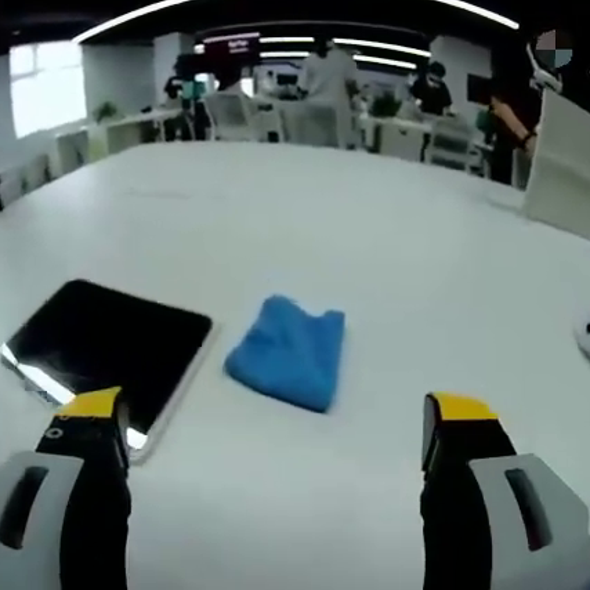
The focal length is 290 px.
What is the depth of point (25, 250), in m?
0.42
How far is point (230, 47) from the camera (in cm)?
233.3
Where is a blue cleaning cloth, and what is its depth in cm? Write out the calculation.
Location: (288, 358)
Opposite edges: (245, 336), (338, 364)
Size in pixels = sqrt((338 - 245)^2 + (364 - 336)^2) = 97 px
Actual size: about 8.4 cm
Depth = focal length * actual size / size in pixels = 290 * 8.4 / 97 = 25.1 cm
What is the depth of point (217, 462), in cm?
17.1
